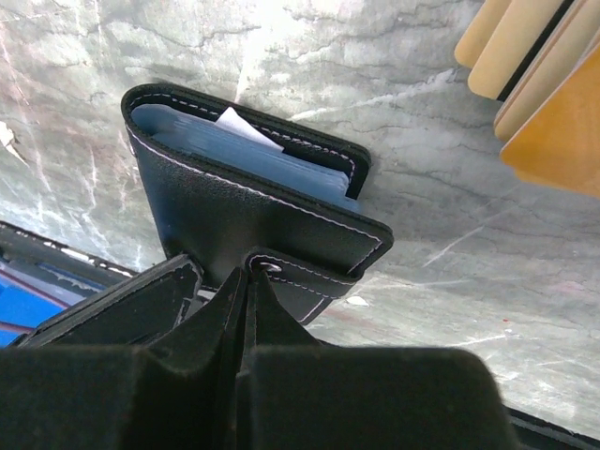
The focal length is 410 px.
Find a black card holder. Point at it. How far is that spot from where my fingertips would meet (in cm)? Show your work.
Where the fingertips would meet: pixel (249, 274), depth ≈ 14.9 cm
Black card holder: pixel (233, 219), depth ≈ 12.8 cm
Ahead = object depth - fingertip depth = 12.8 - 14.9 = -2.1 cm
Right of the fingertips ≈ -0.4 cm
Down from the fingertips ≈ -2.0 cm
Straight-line distance = √(ahead² + right² + down²) = √((-2.1)² + (-0.4)² + (-2.0)²) = 2.9 cm
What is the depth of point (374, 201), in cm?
12.1
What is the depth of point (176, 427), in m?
0.046
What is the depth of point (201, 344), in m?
0.078
